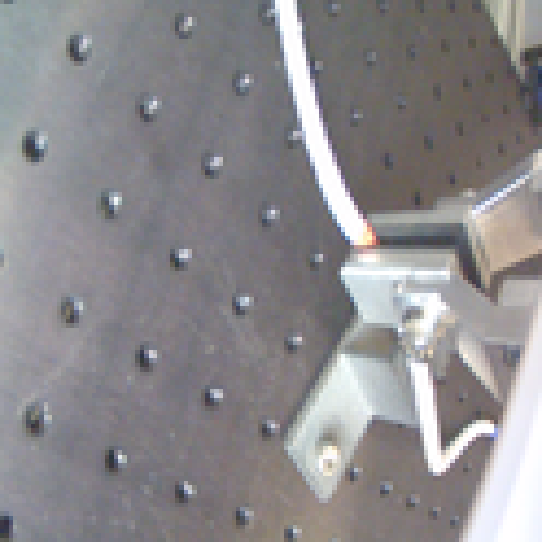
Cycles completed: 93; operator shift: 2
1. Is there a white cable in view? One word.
Yes
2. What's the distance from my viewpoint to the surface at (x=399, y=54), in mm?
193 millimeters
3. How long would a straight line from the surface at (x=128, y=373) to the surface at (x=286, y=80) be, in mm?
90 millimeters
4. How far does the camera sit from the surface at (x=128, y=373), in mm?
120 millimeters
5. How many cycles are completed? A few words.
93 cycles
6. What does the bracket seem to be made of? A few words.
Silvery metal
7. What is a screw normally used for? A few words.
Fastening things together
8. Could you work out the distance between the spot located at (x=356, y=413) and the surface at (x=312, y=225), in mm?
56 millimeters
